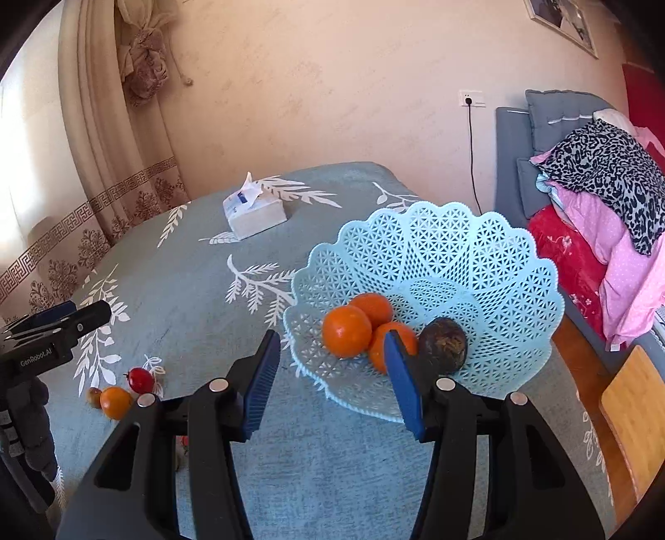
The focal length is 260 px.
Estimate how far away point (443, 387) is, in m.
0.073
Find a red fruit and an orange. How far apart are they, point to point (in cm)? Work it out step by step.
Red fruit: at (139, 379), depth ≈ 19.0 cm
Orange: at (347, 327), depth ≈ 16.9 cm
Gap across the image ≈ 21.6 cm
Depth gap = 19.0 - 16.9 = 2.1 cm
Straight-line distance = √(gap across the image² + depth gap²) = √(21.6² + 2.1²) = 21.7 cm
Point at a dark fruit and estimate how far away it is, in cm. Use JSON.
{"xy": [442, 342], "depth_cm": 15.8}
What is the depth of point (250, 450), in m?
0.149
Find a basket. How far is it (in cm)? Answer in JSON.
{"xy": [437, 261], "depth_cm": 25.0}
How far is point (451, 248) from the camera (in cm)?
24.2
